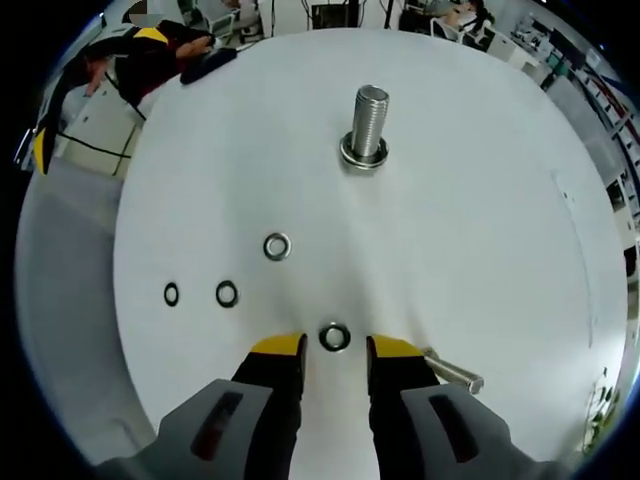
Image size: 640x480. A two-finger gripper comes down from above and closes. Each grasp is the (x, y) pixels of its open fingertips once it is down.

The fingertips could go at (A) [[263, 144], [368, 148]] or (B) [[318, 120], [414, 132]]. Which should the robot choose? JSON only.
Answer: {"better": "B", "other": "slips"}

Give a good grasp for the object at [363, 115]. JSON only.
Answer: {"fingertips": [[324, 124], [409, 134]]}

